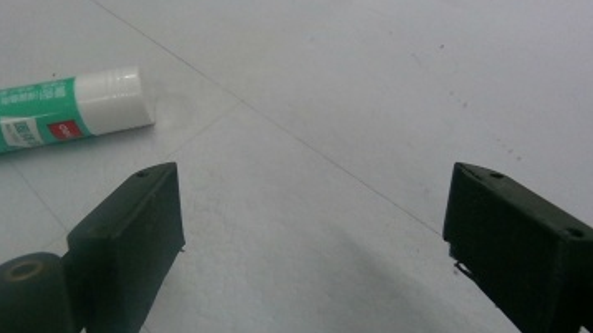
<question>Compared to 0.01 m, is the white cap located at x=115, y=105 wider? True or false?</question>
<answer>True</answer>
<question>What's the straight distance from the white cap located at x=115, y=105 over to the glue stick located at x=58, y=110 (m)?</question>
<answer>Estimated: 0.02 m.</answer>
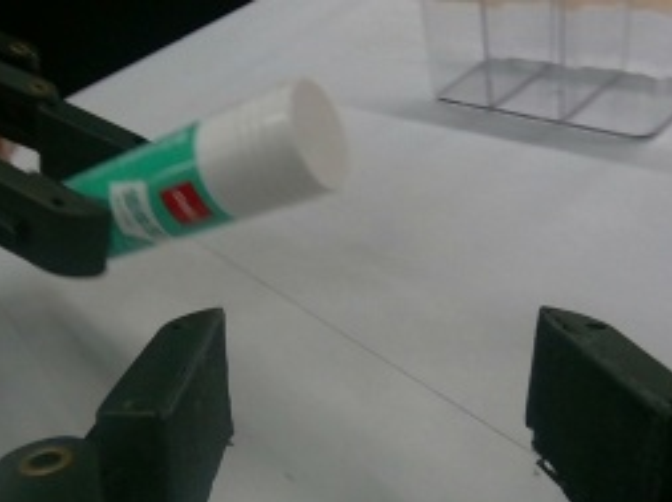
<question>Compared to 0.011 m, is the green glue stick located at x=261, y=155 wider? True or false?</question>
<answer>True</answer>
